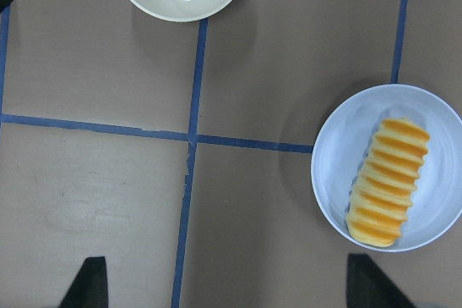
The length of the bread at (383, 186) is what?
15cm
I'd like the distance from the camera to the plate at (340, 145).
49cm
